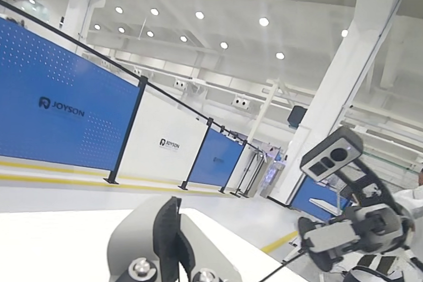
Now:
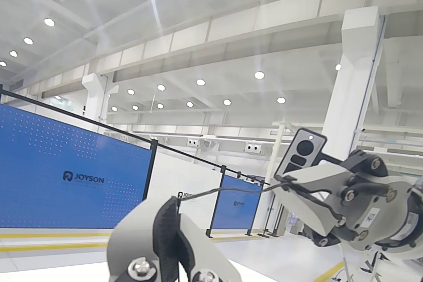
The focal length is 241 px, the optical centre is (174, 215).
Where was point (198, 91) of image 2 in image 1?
[195, 25]
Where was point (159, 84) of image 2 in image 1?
[152, 6]
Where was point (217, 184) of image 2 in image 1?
[200, 137]
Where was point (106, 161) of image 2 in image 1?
[88, 91]
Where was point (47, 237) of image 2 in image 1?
[18, 168]
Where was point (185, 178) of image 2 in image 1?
[168, 124]
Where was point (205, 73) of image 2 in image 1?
[206, 5]
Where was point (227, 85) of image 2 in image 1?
[227, 25]
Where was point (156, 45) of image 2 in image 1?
out of view
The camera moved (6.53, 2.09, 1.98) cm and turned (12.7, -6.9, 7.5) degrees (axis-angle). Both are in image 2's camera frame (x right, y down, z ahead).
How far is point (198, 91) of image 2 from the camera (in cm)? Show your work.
In image 1: (195, 25)
Lens distortion: too large to triangulate
Depth by eye: about 548.5 cm
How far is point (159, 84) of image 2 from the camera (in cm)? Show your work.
In image 1: (152, 6)
Lens distortion: too large to triangulate
Depth by eye: about 562.2 cm
